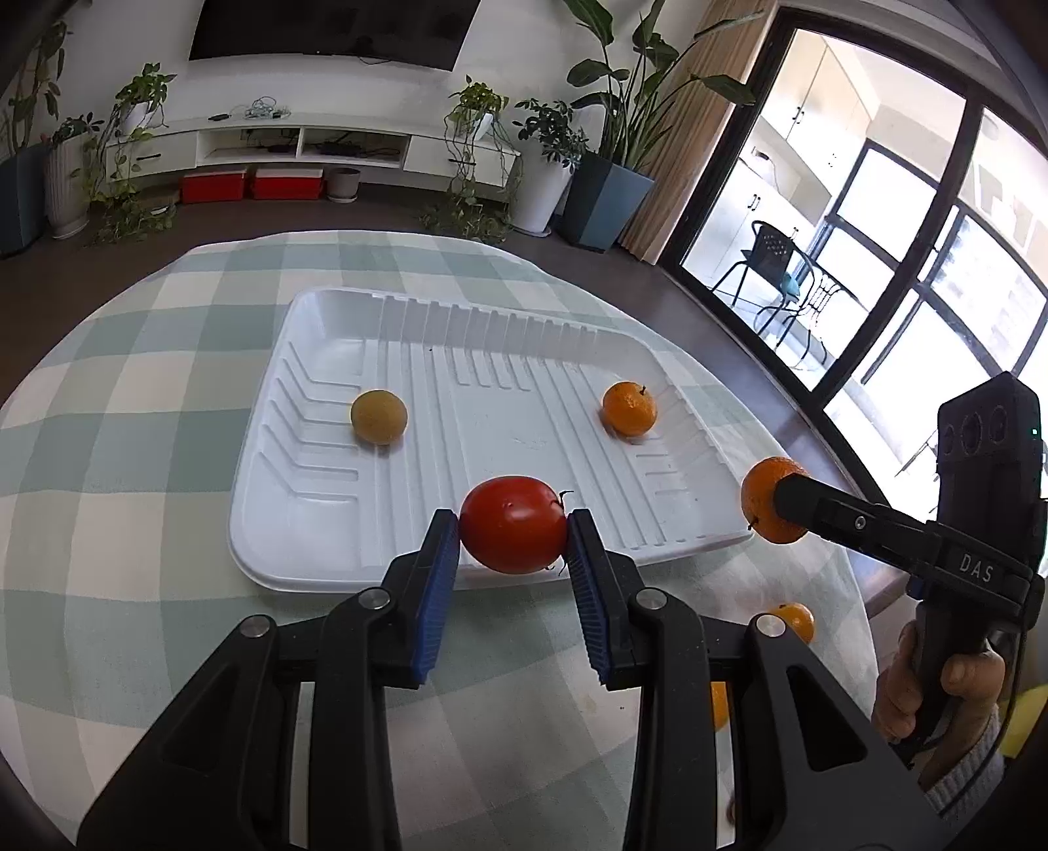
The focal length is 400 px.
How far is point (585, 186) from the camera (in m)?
1.999
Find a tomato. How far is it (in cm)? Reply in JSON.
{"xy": [513, 524], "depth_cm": 11.7}
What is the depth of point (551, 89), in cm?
170.9
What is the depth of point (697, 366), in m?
0.437
